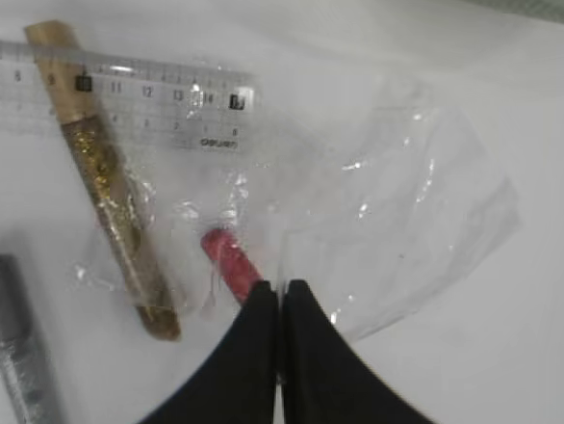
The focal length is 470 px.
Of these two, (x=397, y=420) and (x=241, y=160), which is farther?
(x=241, y=160)

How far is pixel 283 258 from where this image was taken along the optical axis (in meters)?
0.214

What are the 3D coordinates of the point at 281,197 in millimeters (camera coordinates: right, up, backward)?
(0, 6, -202)

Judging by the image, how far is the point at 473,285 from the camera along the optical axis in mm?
249

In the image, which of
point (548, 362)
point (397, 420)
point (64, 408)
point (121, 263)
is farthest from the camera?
point (548, 362)

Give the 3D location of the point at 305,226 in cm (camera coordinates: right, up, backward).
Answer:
(1.1, -0.7, -21.1)

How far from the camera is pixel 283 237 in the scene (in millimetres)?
210

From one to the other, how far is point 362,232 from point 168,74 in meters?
0.112

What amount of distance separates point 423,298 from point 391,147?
0.084 metres

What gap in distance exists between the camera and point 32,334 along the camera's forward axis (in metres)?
0.192

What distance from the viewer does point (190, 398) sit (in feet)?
0.232

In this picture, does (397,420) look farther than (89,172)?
No

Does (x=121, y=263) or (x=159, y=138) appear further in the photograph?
(x=121, y=263)

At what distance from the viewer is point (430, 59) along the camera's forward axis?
19.8 cm

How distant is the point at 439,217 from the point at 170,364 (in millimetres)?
143

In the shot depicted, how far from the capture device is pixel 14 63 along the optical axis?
15.4 centimetres

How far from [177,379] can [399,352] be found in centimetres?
11.4

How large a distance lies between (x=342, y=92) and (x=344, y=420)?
0.150 meters

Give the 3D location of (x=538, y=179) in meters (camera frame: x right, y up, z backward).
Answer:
(0.127, 0.016, -0.235)

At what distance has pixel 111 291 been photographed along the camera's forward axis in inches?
7.80

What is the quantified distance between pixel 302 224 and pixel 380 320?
71mm

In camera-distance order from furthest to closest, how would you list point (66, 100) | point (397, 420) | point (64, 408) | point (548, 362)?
point (548, 362), point (64, 408), point (66, 100), point (397, 420)

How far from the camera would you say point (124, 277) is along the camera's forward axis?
0.610 feet
